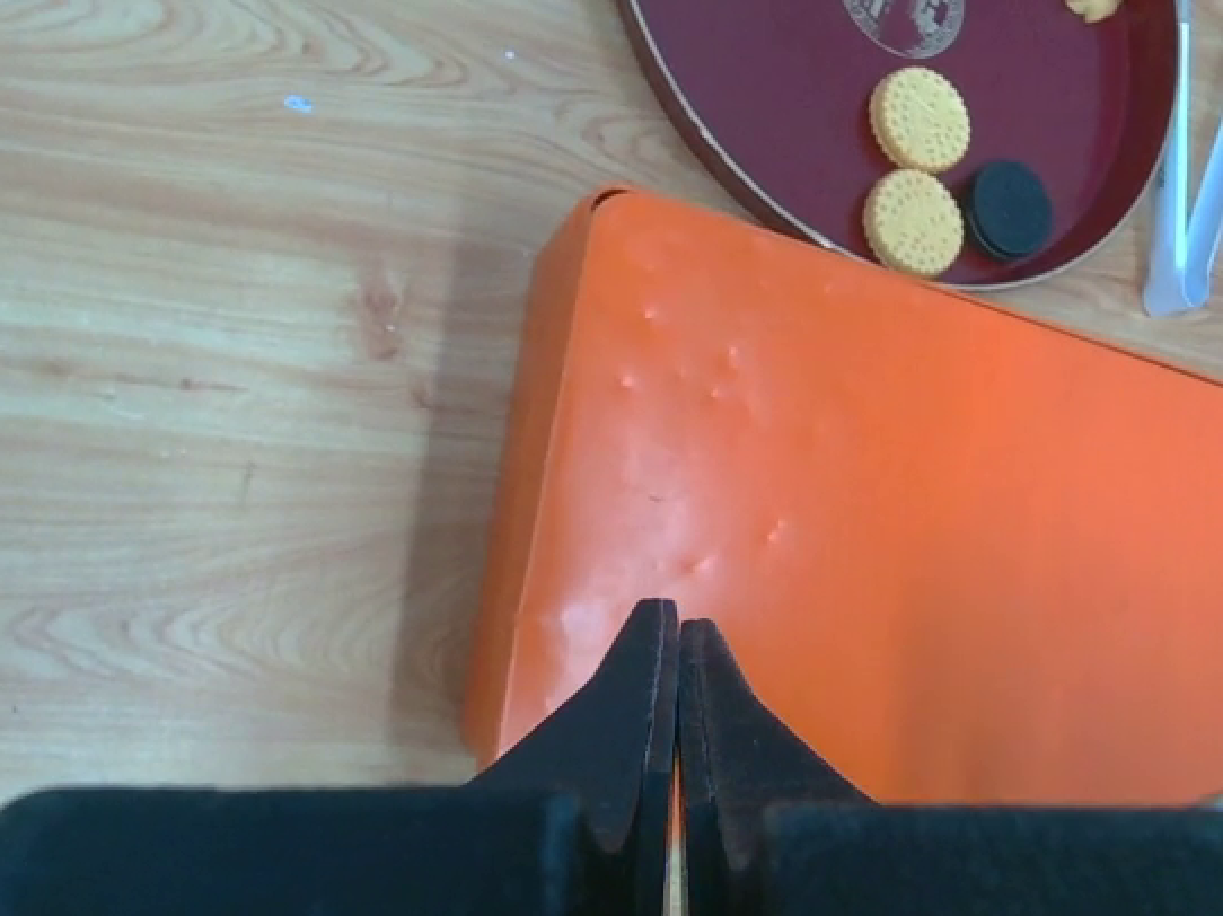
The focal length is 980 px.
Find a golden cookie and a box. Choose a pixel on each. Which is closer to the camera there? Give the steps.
Golden cookie: at (919, 116), depth: about 42.8 cm
Box: at (953, 499), depth: about 34.6 cm
Compare the depths: 34.6 < 42.8
Answer: box
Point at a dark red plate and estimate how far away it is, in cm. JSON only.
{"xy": [772, 41], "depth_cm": 41.6}
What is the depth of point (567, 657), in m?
0.296
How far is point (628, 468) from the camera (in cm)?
30.2
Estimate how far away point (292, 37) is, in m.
0.343
